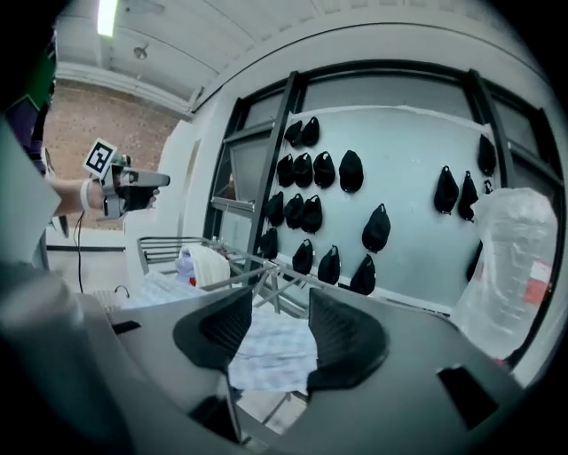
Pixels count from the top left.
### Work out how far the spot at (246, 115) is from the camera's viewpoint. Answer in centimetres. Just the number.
161.8

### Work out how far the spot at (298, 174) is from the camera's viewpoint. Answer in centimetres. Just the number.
91.0

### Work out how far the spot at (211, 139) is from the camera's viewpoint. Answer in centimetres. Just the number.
141.0

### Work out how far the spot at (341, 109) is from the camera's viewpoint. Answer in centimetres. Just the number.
80.8

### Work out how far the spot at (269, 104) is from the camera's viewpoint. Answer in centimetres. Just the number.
137.0

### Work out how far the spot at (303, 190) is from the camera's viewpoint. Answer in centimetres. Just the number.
98.8

